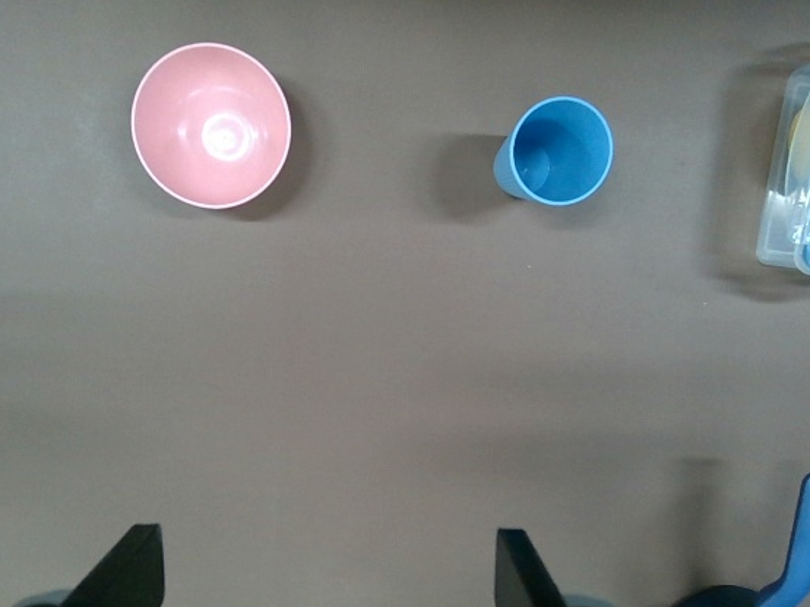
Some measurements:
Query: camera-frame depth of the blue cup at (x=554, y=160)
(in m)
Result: I'd say 0.534 m.
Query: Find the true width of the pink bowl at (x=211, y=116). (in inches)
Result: roughly 5.3 in
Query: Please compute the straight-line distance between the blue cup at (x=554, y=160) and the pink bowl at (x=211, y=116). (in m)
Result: About 0.322 m, straight-line.
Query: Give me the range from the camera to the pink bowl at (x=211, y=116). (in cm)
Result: Its depth is about 51.5 cm.
